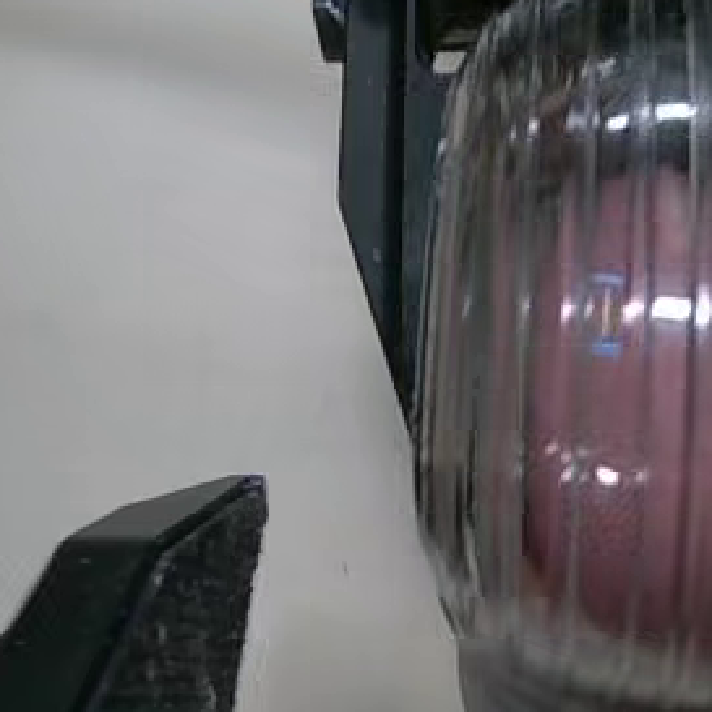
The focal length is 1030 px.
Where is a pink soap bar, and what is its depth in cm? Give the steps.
Position in the image: (666, 442)
Edges: (663, 170), (663, 640)
Apparent size = 640 - 170 = 470 px
Real size ≈ 3.7 cm
Depth = focal length × real size / apparent size = 1030 × 3.7 / 470 = 8.1 cm
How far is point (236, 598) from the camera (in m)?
0.09
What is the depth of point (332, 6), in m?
0.14
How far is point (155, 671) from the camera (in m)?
0.07
